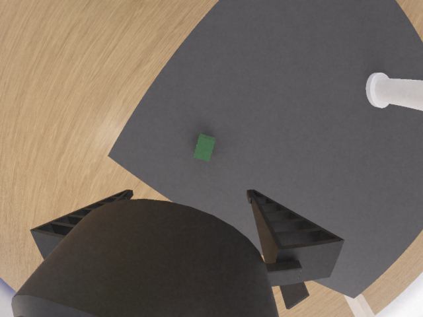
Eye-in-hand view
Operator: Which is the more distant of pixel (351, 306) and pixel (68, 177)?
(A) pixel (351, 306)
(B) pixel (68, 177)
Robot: (A)
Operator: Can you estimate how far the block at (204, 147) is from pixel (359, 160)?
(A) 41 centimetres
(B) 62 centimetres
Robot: (A)
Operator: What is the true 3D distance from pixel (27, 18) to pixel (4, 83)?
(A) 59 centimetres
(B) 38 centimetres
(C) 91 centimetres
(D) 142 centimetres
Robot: (A)
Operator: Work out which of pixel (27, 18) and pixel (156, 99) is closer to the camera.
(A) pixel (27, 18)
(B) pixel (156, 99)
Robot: (B)
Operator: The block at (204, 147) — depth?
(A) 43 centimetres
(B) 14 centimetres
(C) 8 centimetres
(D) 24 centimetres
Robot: (A)
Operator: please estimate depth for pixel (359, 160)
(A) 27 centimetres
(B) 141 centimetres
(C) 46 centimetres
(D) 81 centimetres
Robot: (C)
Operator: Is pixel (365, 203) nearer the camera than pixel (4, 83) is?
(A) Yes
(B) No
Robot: (A)
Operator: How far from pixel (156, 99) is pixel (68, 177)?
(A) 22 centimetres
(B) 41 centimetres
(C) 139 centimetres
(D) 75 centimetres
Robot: (C)
